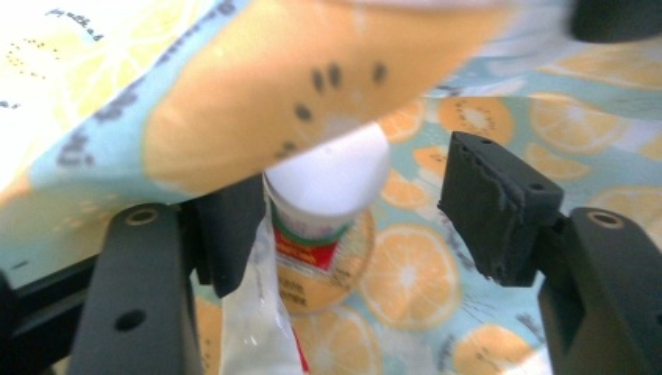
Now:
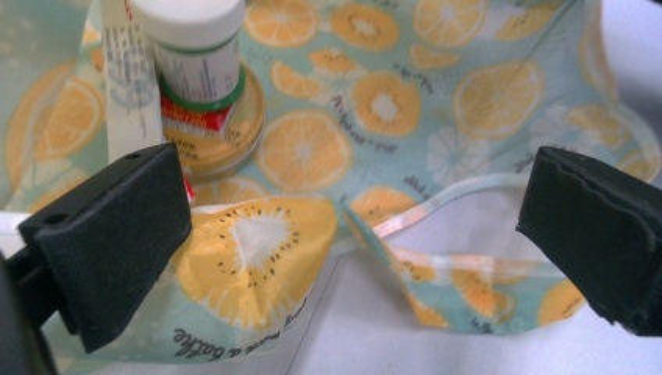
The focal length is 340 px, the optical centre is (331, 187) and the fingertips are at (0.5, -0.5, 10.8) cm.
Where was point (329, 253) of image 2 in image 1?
out of view
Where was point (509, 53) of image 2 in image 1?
[658, 176]
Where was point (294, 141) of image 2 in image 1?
[397, 264]
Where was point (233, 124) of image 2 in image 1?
[342, 261]
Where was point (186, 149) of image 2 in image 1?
[293, 291]
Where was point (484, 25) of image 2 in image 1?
[624, 135]
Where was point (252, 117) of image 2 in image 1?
[362, 253]
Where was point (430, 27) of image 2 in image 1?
[551, 124]
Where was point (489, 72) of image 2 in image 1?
[629, 194]
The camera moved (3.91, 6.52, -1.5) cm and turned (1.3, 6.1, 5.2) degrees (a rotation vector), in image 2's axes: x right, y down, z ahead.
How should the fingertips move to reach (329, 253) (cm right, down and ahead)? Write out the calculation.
Match in image 1: out of view, so can't triangulate
Depth by eye: about 16.6 cm
Right of the camera = (x - centre x) * depth / focal length = (329 - 331) * 16.6 / 340 = -0.1 cm
Down from the camera = (y - centre y) * depth / focal length = (253 - 187) * 16.6 / 340 = 3.2 cm
From the fingertips = (right, down, depth) - fingertips = (-0.1, 3.2, 16.6) - (0.5, -0.5, 10.8) = (-0.6, 3.7, 5.8) cm
If I closed now, would that point be between the fingertips? no
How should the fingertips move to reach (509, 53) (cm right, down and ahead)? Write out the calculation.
Match in image 1: (658, 176)
Lens distortion: small
Without the rotation = (658, 176) rotated by (-1.3, -6.1, -5.2) degrees = (593, 159)
Disparity in y = 159 - 53 = 106 px
Pixels from centre = 159 - 187 = -28 px
Depth = (focal length * move down - pixels from centre * move ahead) / disparity = (340 * 6.52 - (-28) * (-1.5)) / 106 = (2216.8 - 42) / 106 = 2174.8 / 106 = 20.5 cm
Right of the camera = (x - centre x) * depth / focal length = (509 - 331) * 20.5 / 340 = 10.7 cm
Down from the camera = (y - centre y) * depth / focal length = (53 - 187) * 20.5 / 340 = -8.1 cm
From the fingertips = (right, down, depth) - fingertips = (10.7, -8.1, 20.5) - (0.5, -0.5, 10.8) = (10.2, -7.6, 9.7) cm
If I closed now, would that point be between the fingertips? no
